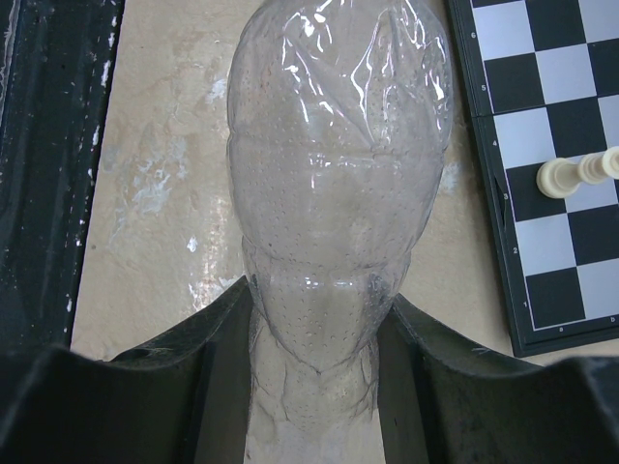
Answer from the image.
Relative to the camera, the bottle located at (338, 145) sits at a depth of 7.7 cm.
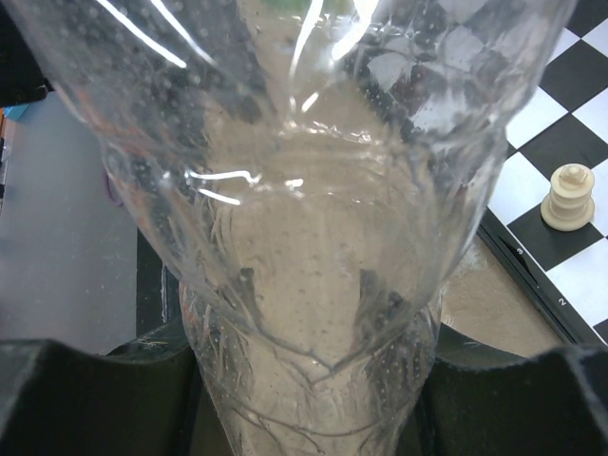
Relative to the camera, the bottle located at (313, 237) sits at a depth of 4.9 cm.
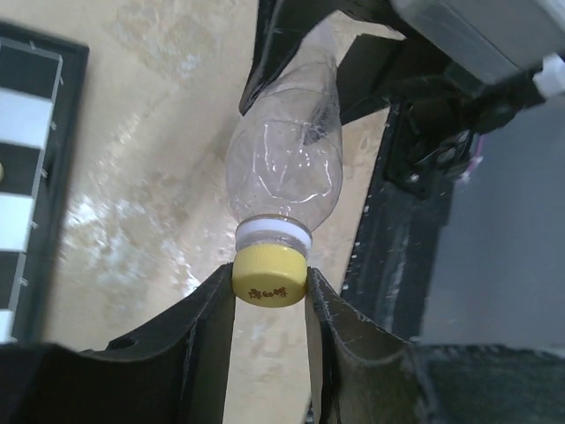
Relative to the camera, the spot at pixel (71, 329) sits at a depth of 24.1 cm.
